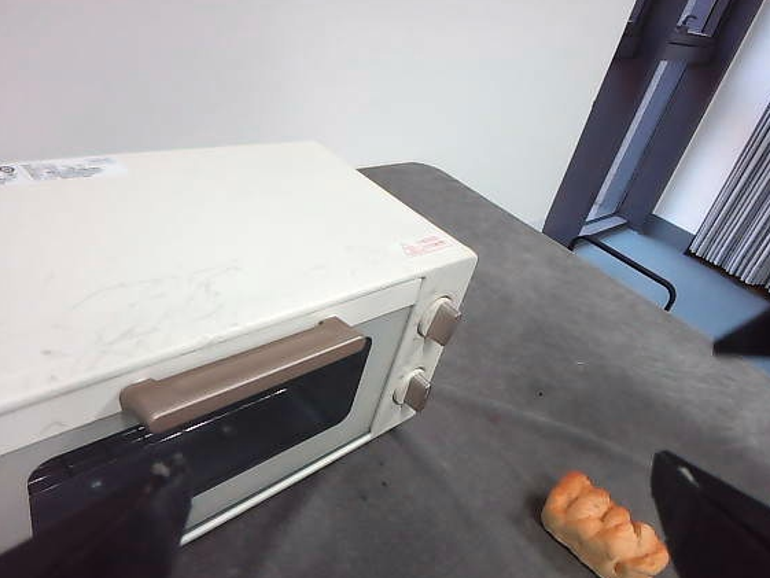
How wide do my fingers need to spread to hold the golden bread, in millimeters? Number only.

58

